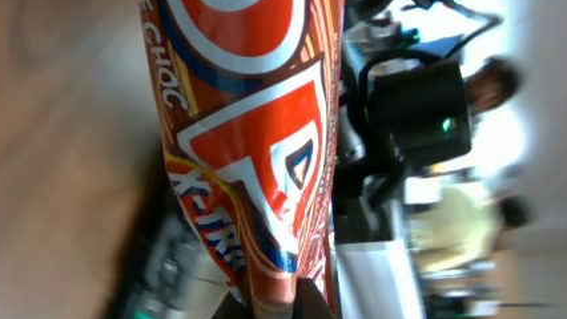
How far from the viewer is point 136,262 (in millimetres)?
374

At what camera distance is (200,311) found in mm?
441

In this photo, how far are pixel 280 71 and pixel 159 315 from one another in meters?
0.36

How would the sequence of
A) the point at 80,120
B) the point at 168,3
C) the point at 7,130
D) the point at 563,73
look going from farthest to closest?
the point at 563,73 > the point at 80,120 > the point at 7,130 > the point at 168,3

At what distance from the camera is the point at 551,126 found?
3464 millimetres

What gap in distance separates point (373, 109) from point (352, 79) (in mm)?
27

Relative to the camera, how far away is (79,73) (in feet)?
1.14

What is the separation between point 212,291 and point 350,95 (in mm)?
275

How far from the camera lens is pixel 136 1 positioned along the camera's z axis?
1.416 feet

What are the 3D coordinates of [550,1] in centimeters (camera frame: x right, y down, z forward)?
(180.8, -107.1, 296.4)

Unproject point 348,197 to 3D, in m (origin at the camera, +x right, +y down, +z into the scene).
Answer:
(0.050, 0.029, 0.340)

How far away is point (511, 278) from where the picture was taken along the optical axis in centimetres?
365.6

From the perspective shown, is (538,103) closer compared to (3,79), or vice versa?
(3,79)

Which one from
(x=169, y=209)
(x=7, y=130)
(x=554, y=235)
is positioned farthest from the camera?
(x=554, y=235)

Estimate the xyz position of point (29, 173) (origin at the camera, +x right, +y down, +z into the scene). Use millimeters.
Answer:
(-175, 10, 290)

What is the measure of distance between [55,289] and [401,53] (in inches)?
11.99

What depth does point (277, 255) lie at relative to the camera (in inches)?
2.93

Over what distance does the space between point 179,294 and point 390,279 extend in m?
0.20

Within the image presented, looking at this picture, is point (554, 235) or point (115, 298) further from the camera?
point (554, 235)

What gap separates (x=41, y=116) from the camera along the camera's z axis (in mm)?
305

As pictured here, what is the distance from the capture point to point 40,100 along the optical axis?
0.31 metres

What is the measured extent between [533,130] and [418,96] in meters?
3.73

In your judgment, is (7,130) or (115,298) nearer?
(7,130)
